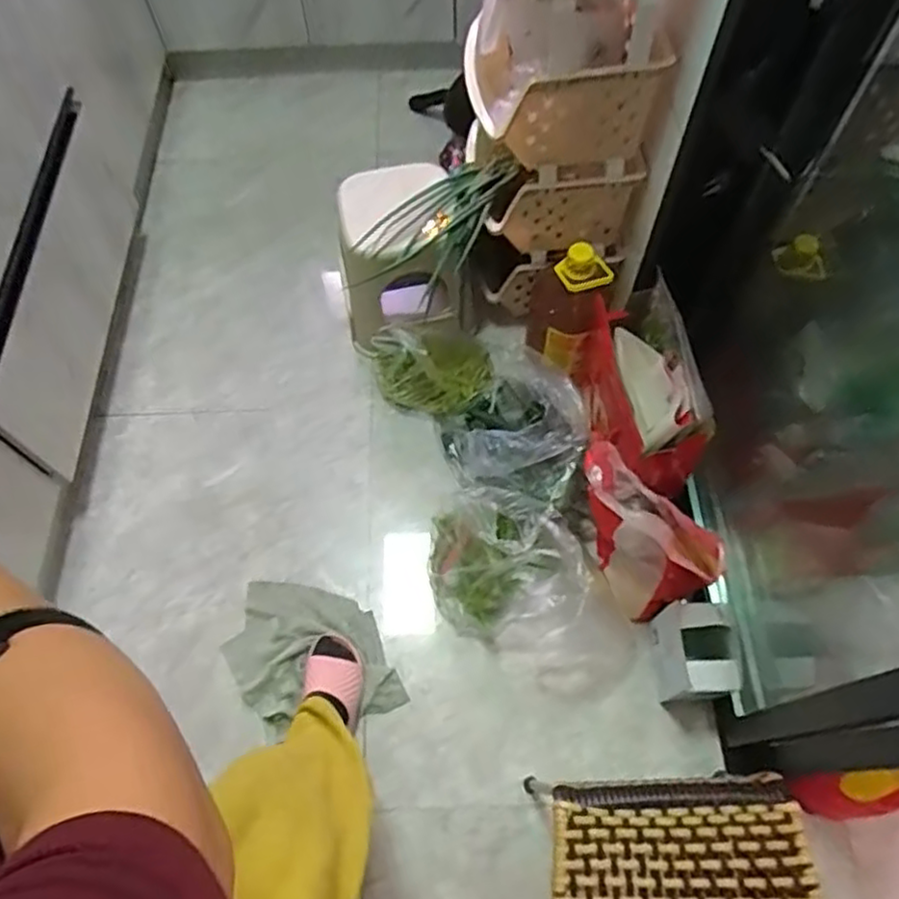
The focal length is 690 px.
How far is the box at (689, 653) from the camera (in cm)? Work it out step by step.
Opposite edges: (685, 602), (701, 699)
Real size ≈ 16.8 cm
Apparent size = √((701 - 685)² + (699 - 602)²) = 98 px
Distance = focal length × real size / apparent size = 690 × 16.8 / 98 = 118.3 cm
